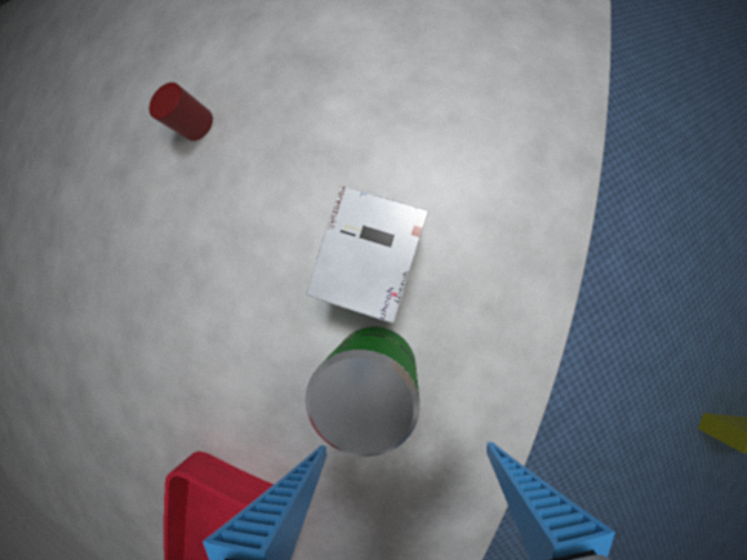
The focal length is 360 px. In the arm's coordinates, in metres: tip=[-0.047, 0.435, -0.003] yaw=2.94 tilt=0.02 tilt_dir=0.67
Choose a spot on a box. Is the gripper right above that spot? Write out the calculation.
Box: at (367, 253)
Going straight down, the gripper lands at: (406, 407)
Offset right in the image ≈ -0.024 m
Offset up in the image ≈ 0.096 m
Image right, in the arm's axes = (cos(yaw), sin(yaw)) = (cos(2.94), sin(2.94)) = (-0.980, 0.200)
Image up, in the arm's axes = (-sin(yaw), cos(yaw)) = (-0.200, -0.980)
Move = offset right × image right + offset up × image up = -0.024 × (-0.980, 0.200) + 0.096 × (-0.200, -0.980) = (0.004, -0.099) m
Target = tip + move = (-0.047, 0.435) + (0.004, -0.099) = (-0.043, 0.336) m
Length of the move = √(0.004² + (-0.099)²) = 0.099 m
Lined up (within 0.02 m)? 0.099 ≥ 0.02, so no
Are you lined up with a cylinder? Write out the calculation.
Cylinder: at (181, 111)
Going straight down, the gripper lands at: (406, 407)
Offset right in the image ≈ -0.204 m
Offset up in the image ≈ 0.236 m
Image right, in the arm's axes = (cos(yaw), sin(yaw)) = (cos(2.94), sin(2.94)) = (-0.980, 0.200)
Image up, in the arm's axes = (-sin(yaw), cos(yaw)) = (-0.200, -0.980)
Move = offset right × image right + offset up × image up = -0.204 × (-0.980, 0.200) + 0.236 × (-0.200, -0.980) = (0.153, -0.272) m
Target = tip + move = (-0.047, 0.435) + (0.153, -0.272) = (0.106, 0.163) m
Length of the move = √(0.153² + (-0.272)²) = 0.312 m
Lined up (within 0.02 m)? 0.312 ≥ 0.02, so no
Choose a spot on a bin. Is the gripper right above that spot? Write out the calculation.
Bin: at (200, 514)
Going straight down, the gripper lands at: (406, 407)
Offset right in the image ≈ -0.253 m
Offset up in the image ≈ -0.201 m
Image right, in the arm's axes = (cos(yaw), sin(yaw)) = (cos(2.94), sin(2.94)) = (-0.980, 0.200)
Image up, in the arm's axes = (-sin(yaw), cos(yaw)) = (-0.200, -0.980)
Move = offset right × image right + offset up × image up = -0.253 × (-0.980, 0.200) + (-0.201) × (-0.200, -0.980) = (0.288, 0.146) m
Target = tip + move = (-0.047, 0.435) + (0.288, 0.146) = (0.241, 0.581) m
Length of the move = √(0.288² + 0.146²) = 0.323 m
Lined up (within 0.02 m)? 0.323 ≥ 0.02, so no
